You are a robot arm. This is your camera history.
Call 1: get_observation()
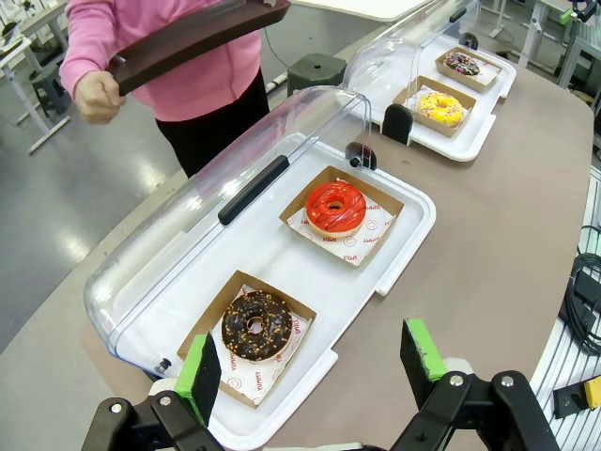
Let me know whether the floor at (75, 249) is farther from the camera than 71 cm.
yes
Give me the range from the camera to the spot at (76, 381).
125.9 cm
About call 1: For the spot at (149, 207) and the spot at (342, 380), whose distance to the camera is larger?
the spot at (149, 207)
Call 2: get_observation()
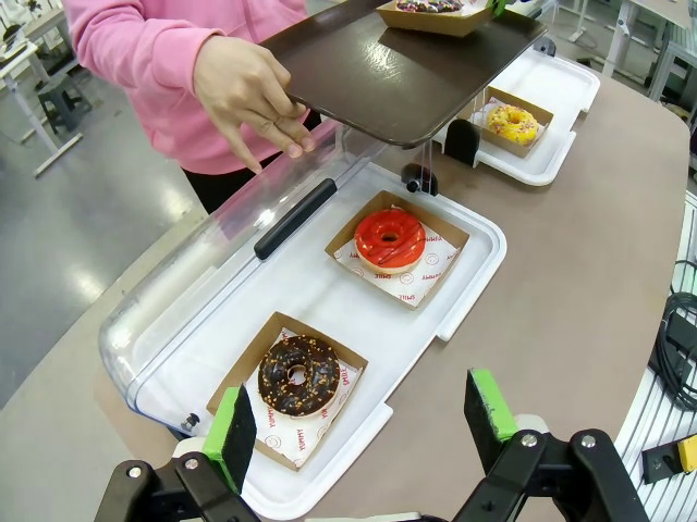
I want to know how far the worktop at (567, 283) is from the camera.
48.0 cm
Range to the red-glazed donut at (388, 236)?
51.1 cm
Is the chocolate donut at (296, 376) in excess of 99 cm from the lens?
no
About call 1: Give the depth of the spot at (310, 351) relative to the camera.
41.8 cm
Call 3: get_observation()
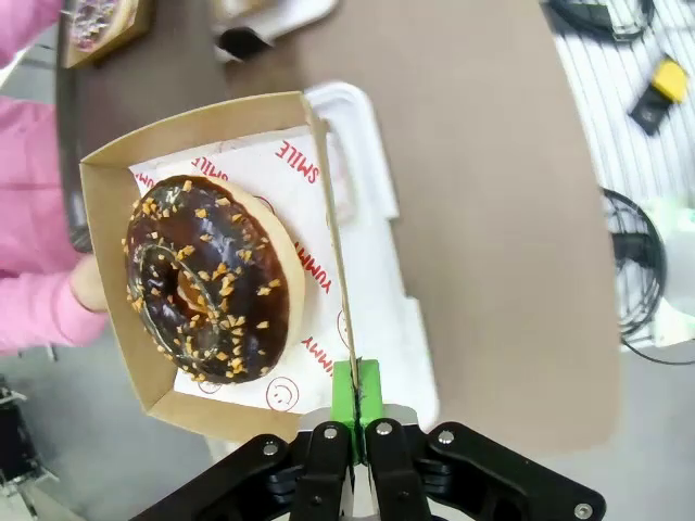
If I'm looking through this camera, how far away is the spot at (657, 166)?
47.3 cm
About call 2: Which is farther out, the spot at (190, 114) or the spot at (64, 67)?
the spot at (64, 67)
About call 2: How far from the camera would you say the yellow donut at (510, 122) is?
60.9 cm
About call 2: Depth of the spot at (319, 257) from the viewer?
53.2 cm
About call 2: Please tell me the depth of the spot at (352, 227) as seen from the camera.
52.9 cm
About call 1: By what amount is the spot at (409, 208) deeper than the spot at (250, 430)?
14.1 cm
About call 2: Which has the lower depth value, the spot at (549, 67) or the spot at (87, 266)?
the spot at (549, 67)
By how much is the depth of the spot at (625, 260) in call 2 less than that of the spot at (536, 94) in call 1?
18.9 cm
